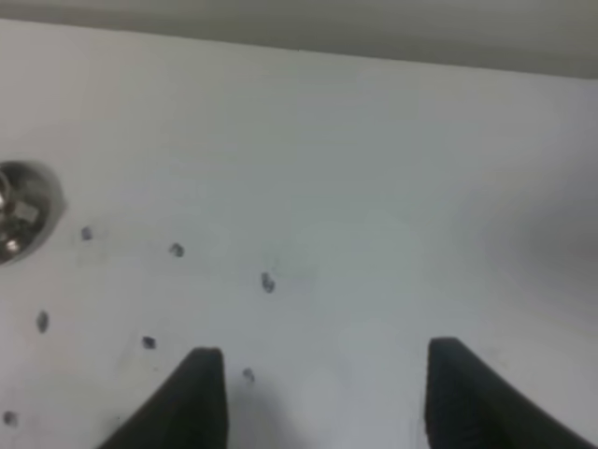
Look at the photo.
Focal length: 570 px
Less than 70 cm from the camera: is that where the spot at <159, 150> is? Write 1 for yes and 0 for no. 1
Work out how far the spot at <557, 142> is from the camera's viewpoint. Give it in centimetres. 42.2 cm
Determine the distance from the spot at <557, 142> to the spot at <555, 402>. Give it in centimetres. 18.5 cm
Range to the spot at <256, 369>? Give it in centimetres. 39.3 cm
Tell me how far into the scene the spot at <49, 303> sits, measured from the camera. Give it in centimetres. 43.4 cm
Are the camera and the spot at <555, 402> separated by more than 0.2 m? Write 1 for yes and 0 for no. 1
